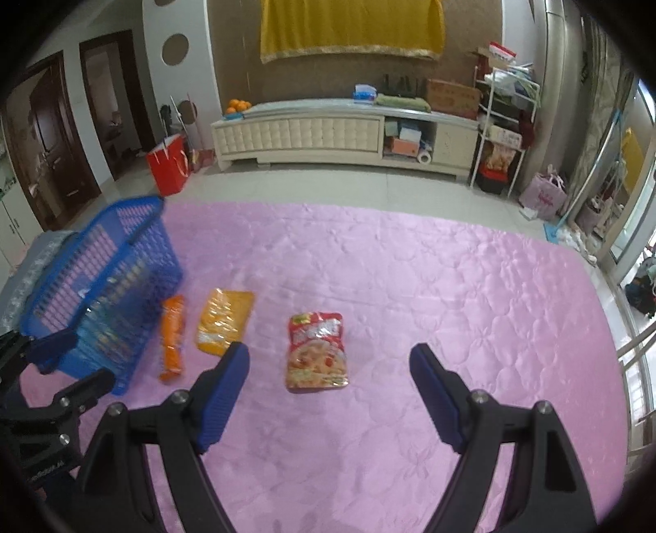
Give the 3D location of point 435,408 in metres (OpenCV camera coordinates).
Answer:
(0.037, 0.045, 0.074)

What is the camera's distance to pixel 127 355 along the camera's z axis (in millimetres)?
217

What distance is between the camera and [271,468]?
17.4 centimetres

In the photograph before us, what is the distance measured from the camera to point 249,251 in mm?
357

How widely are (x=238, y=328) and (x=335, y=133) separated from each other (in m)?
1.362

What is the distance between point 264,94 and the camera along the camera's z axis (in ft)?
4.605

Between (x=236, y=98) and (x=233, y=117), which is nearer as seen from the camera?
(x=233, y=117)

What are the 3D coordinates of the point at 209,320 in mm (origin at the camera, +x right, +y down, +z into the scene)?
(-141, 49, 271)

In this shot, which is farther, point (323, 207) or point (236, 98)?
point (236, 98)

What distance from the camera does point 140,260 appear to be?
0.227 meters

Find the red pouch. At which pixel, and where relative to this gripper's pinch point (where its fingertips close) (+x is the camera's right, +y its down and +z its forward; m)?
(317,351), offset (-0.013, 0.037, 0.119)

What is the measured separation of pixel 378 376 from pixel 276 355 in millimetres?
107

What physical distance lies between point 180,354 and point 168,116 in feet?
6.986

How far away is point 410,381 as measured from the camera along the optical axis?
22.5 centimetres

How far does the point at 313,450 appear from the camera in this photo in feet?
0.611

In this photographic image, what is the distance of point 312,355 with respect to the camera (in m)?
0.246

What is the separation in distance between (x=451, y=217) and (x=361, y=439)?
1.169 meters

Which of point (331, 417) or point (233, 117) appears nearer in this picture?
point (331, 417)

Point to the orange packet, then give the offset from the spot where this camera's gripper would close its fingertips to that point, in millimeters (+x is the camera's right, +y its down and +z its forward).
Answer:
(172, 338), offset (-179, 31, 111)
